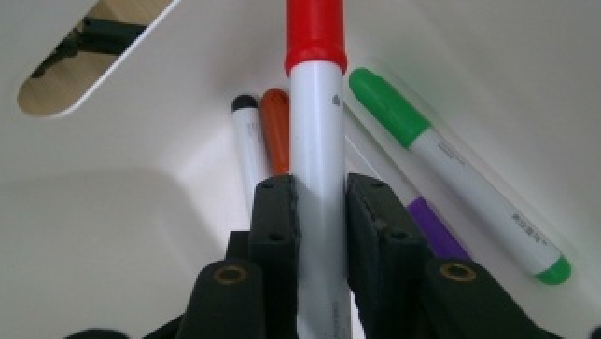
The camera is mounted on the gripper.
<question>What is the true 3D distance from the orange marker at (275, 142) to the bin wall at (30, 40)? Answer in cm. Just the number.</question>
<answer>11.3</answer>
<question>What distance separates the red-capped marker at (318, 187) from the green marker at (450, 170)? Answer in cm. Just the number.</question>
<answer>11.0</answer>
<question>What's the as-the-crow-flies distance from the point at (167, 38) to the point at (545, 181)? Answer in cm. Just the number.</question>
<answer>17.4</answer>
<question>the depth at the bin wall at (30, 40)? Answer in cm. Just the number.</question>
<answer>12.2</answer>
<question>What's the z-distance of the orange marker at (275, 142) from the camera? Answer in cm. Just the number.</question>
<answer>20.6</answer>
<question>How far does the green marker at (450, 170) lie from the point of view of this shot? Answer in cm. Just the number.</question>
<answer>19.0</answer>
<question>Is the red-capped marker at (318, 187) in front of the point at (167, 38), as seen from the camera?</question>
<answer>yes</answer>
